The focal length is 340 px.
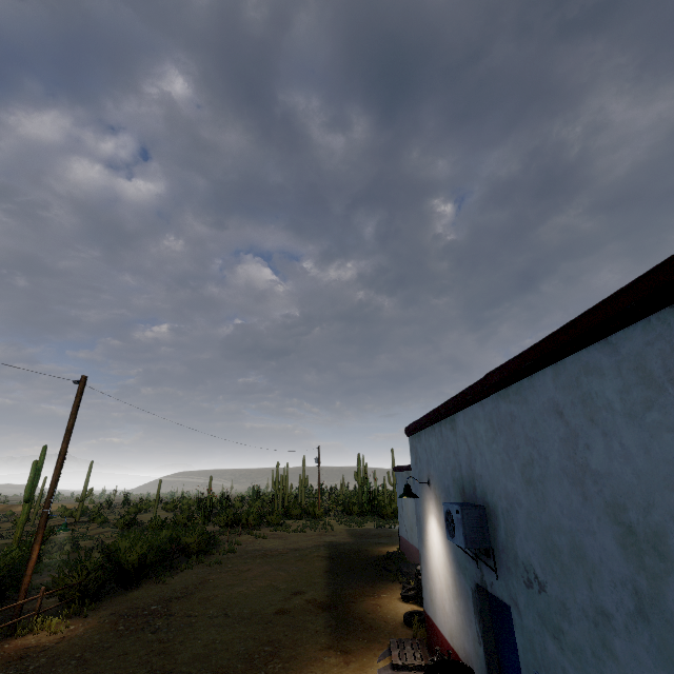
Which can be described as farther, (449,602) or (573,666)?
(449,602)

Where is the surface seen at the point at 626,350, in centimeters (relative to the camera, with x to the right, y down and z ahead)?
(227, 10, 264)

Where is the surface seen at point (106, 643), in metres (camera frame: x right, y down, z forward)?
(-5.86, 7.81, 8.58)

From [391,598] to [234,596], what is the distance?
541cm

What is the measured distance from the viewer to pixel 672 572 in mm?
2287

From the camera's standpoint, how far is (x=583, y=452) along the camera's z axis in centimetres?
308

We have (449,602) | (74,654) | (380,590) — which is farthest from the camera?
(380,590)

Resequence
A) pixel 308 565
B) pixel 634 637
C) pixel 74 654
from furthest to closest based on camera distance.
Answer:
pixel 308 565
pixel 74 654
pixel 634 637

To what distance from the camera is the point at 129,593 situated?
13078 mm

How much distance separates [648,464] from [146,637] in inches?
469

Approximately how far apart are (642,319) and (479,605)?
511 centimetres

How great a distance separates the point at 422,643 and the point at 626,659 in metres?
6.97

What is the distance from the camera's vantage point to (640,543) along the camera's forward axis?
2520mm

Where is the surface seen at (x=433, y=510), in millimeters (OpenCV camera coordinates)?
(2128, 3825, 7441)

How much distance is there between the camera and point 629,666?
2.62 metres

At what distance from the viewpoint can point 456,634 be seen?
20.0ft

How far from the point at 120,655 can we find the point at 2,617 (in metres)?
7.22

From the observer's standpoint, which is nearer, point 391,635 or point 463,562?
point 463,562

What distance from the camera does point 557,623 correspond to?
3.43 meters

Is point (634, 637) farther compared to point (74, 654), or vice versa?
point (74, 654)

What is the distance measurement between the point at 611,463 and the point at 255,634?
992cm

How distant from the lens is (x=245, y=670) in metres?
7.11

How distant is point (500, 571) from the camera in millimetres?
4551
